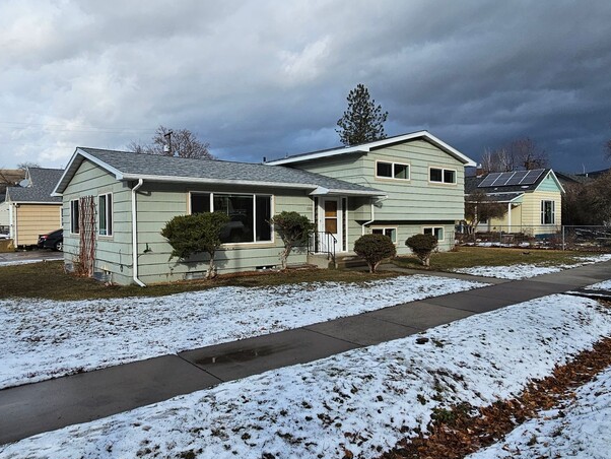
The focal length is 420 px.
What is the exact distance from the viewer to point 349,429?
148 inches

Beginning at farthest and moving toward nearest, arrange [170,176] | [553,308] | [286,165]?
[286,165] > [170,176] > [553,308]

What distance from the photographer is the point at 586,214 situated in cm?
3049

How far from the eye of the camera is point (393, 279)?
38.2 ft

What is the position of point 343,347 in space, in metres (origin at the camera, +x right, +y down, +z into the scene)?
(0.53, 1.65, 5.87)

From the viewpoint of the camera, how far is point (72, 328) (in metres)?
6.78

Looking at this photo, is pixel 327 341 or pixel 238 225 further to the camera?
pixel 238 225

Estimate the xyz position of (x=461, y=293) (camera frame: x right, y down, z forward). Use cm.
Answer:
(363, 150, 978)

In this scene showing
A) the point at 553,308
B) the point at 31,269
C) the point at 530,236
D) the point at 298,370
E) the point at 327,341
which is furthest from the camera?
the point at 530,236

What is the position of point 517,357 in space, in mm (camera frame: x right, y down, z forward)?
(2917, 1770, 5789)

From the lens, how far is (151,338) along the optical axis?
6.25m

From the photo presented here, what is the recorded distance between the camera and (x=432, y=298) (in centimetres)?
927

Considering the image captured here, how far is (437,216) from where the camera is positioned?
19191mm

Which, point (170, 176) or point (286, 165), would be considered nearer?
point (170, 176)

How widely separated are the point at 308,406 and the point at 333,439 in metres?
0.45

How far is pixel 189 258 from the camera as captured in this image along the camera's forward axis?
11621 mm

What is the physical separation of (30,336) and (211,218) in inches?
208

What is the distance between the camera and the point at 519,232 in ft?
94.8

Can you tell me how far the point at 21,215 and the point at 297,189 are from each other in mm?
21280

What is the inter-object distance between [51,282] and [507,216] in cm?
2878

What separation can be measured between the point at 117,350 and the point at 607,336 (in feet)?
26.3

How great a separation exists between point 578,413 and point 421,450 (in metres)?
1.78

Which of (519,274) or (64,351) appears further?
(519,274)
